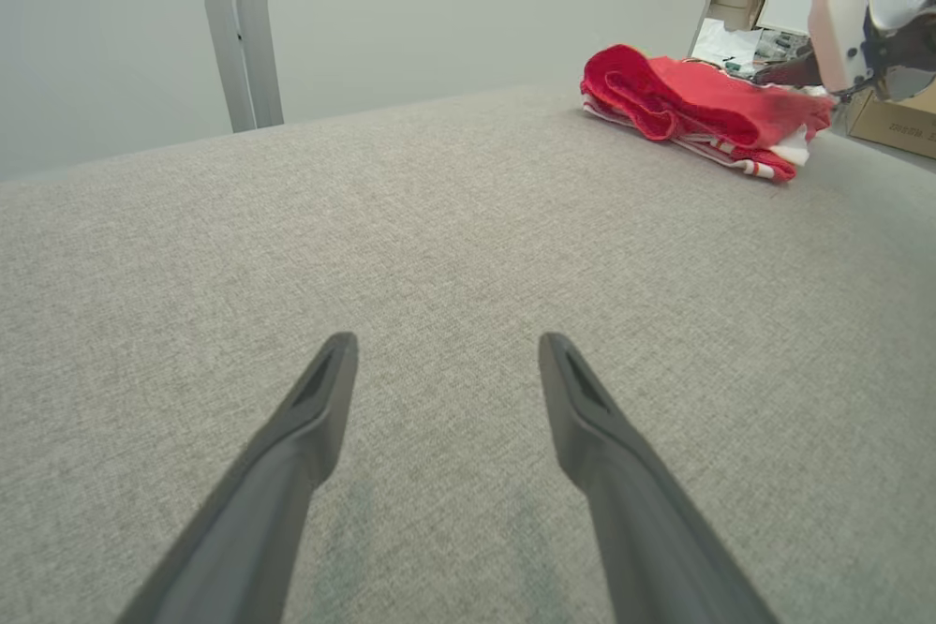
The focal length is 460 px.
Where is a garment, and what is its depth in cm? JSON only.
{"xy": [690, 109], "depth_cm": 32.1}
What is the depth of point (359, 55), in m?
0.670
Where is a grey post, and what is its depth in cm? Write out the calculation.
Position in the image: (245, 60)
Edge pixels: (218, 66), (274, 59)
Span in pixels = sqrt((274 - 218)^2 + (66 - 59)^2) = 56 px
Real span: about 7.3 cm
Distance from the camera = focal length * real span / span in pixels = 460 * 7.3 / 56 = 60.0 cm
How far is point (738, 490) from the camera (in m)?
0.143
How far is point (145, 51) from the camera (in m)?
0.513
